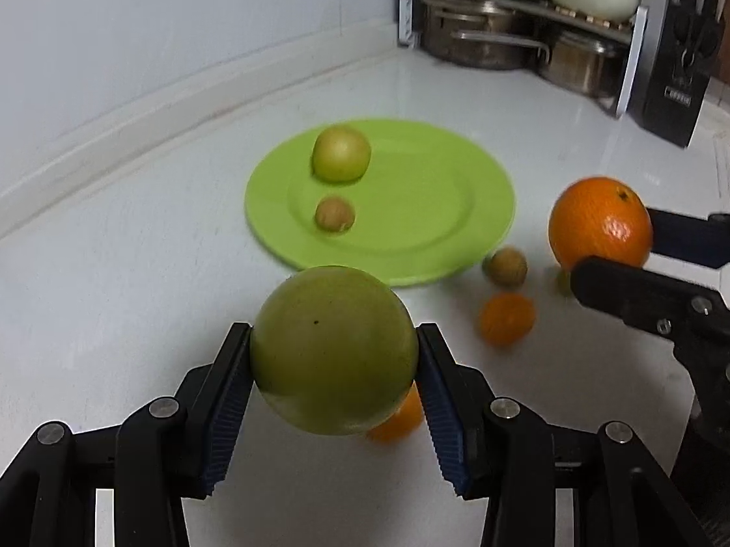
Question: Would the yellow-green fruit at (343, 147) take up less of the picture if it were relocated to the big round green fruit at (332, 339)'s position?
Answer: No.

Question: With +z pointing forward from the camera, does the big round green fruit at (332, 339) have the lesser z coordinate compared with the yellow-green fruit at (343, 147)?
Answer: Yes.

